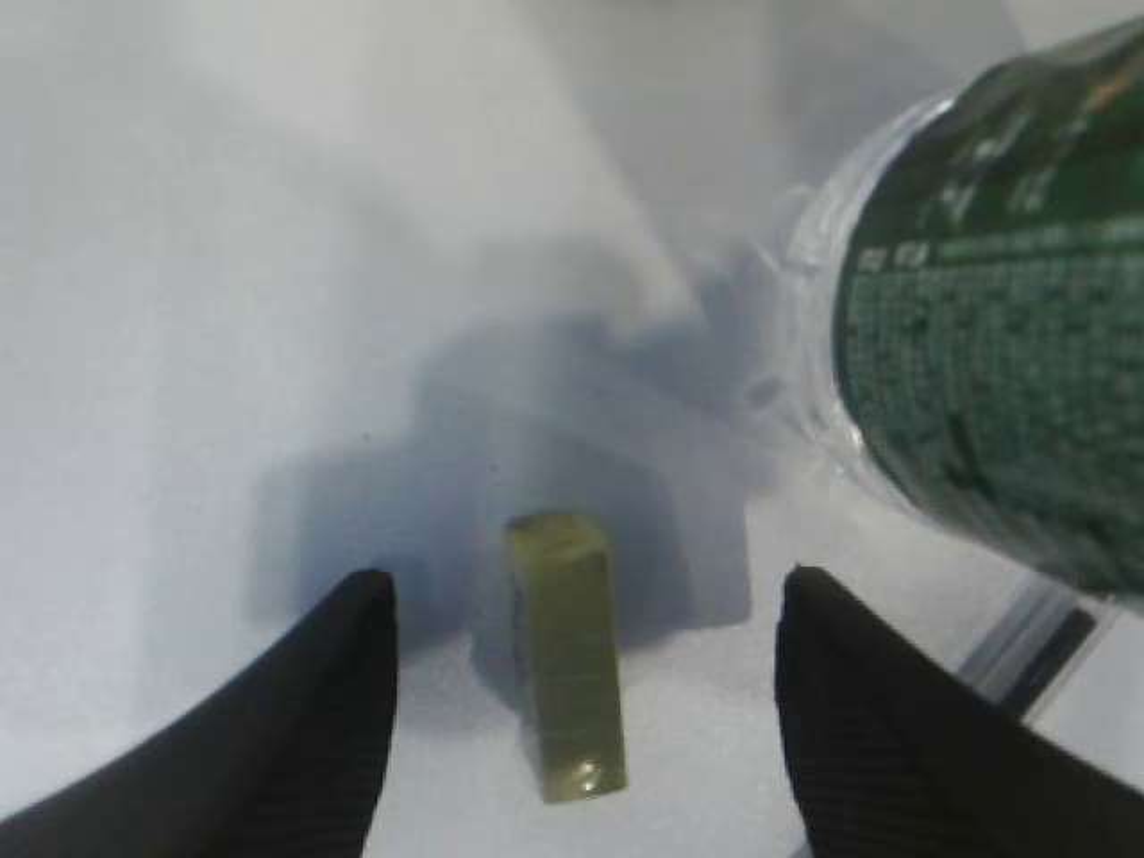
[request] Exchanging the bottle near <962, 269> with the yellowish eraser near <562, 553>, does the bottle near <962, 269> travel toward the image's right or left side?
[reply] Left
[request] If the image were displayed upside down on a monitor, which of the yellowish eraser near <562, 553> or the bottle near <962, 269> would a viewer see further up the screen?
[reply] The yellowish eraser
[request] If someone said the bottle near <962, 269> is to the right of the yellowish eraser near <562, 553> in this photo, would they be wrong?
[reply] No
